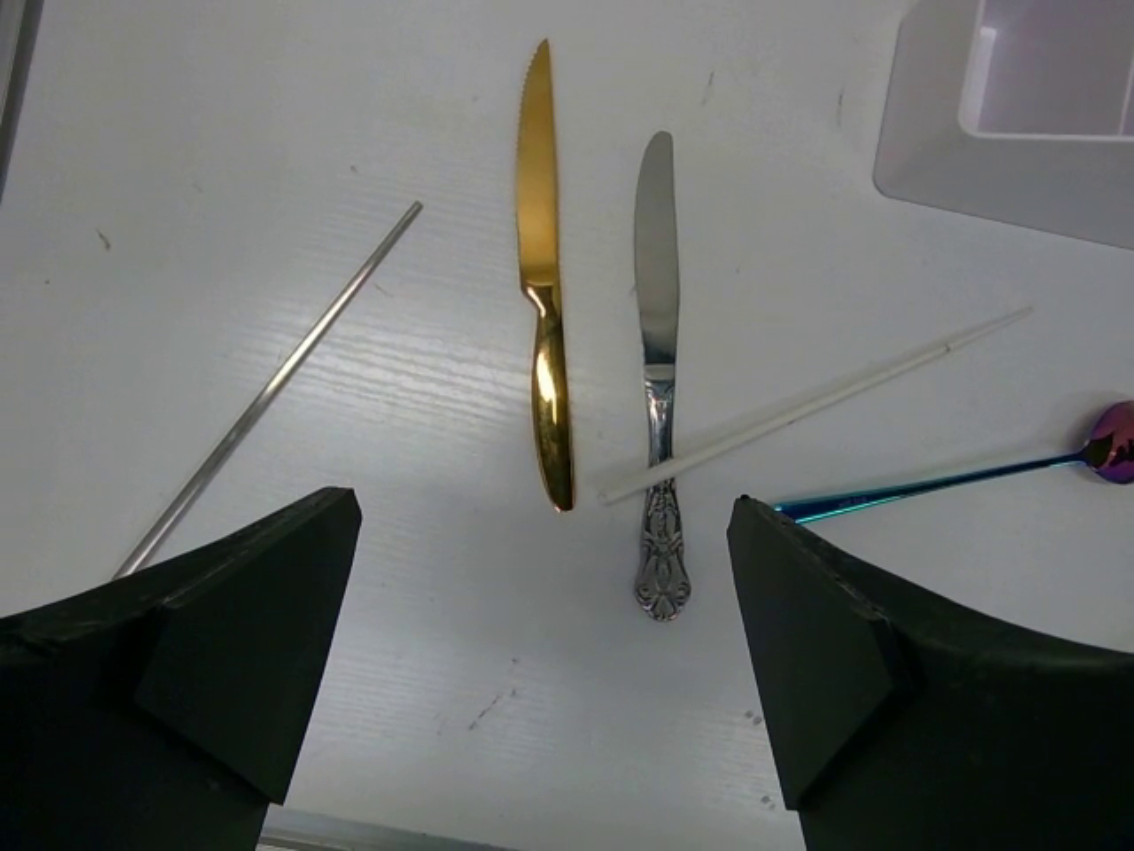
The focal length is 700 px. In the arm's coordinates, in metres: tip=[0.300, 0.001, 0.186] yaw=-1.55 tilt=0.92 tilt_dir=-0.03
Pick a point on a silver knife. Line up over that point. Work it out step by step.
Silver knife: at (663, 589)
Where the gripper would land: (528, 479)
Gap right in the picture ≈ 0.064 m
Gap up in the picture ≈ -0.051 m
Picture right, in the arm's axes = (cos(yaw), sin(yaw)) = (cos(-1.55), sin(-1.55)) = (0.021, -1.000)
Picture up, in the arm's axes = (-sin(yaw), cos(yaw)) = (1.000, 0.021)
Move = gap right × picture right + gap up × picture up = 0.064 × (0.021, -1.000) + (-0.051) × (1.000, 0.021) = (-0.050, -0.065) m
Goal = tip + move = (0.300, 0.001) + (-0.050, -0.065) = (0.250, -0.064) m
Length of the move = √((-0.050)² + (-0.065)²) = 0.082 m
Already lined up (within 0.02 m)? 0.082 ≥ 0.02, so no
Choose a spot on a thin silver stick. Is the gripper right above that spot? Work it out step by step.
Thin silver stick: at (277, 382)
Where the gripper would land: (528, 479)
Gap right in the picture ≈ -0.115 m
Gap up in the picture ≈ 0.043 m
Picture right, in the arm's axes = (cos(yaw), sin(yaw)) = (cos(-1.55), sin(-1.55)) = (0.021, -1.000)
Picture up, in the arm's axes = (-sin(yaw), cos(yaw)) = (1.000, 0.021)
Move = gap right × picture right + gap up × picture up = -0.115 × (0.021, -1.000) + 0.043 × (1.000, 0.021) = (0.041, 0.116) m
Goal = tip + move = (0.300, 0.001) + (0.041, 0.116) = (0.341, 0.117) m
Length of the move = √(0.041² + 0.116²) = 0.123 m
Lined up (within 0.02 m)? 0.123 ≥ 0.02, so no
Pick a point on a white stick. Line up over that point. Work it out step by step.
White stick: at (872, 376)
Where the gripper would land: (528, 479)
Gap right in the picture ≈ 0.164 m
Gap up in the picture ≈ 0.051 m
Picture right, in the arm's axes = (cos(yaw), sin(yaw)) = (cos(-1.55), sin(-1.55)) = (0.021, -1.000)
Picture up, in the arm's axes = (-sin(yaw), cos(yaw)) = (1.000, 0.021)
Move = gap right × picture right + gap up × picture up = 0.164 × (0.021, -1.000) + 0.051 × (1.000, 0.021) = (0.054, -0.163) m
Goal = tip + move = (0.300, 0.001) + (0.054, -0.163) = (0.354, -0.162) m
Length of the move = √(0.054² + (-0.163)²) = 0.172 m
Already lined up (within 0.02 m)? 0.172 ≥ 0.02, so no
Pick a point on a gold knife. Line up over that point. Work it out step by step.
Gold knife: at (537, 181)
Where the gripper would land: (528, 479)
Gap right in the picture ≈ 0.002 m
Gap up in the picture ≈ 0.138 m
Picture right, in the arm's axes = (cos(yaw), sin(yaw)) = (cos(-1.55), sin(-1.55)) = (0.021, -1.000)
Picture up, in the arm's axes = (-sin(yaw), cos(yaw)) = (1.000, 0.021)
Move = gap right × picture right + gap up × picture up = 0.002 × (0.021, -1.000) + 0.138 × (1.000, 0.021) = (0.138, 0.001) m
Goal = tip + move = (0.300, 0.001) + (0.138, 0.001) = (0.438, 0.002) m
Length of the move = √(0.138² + 0.001²) = 0.138 m
Already lined up (within 0.02 m)? 0.138 ≥ 0.02, so no
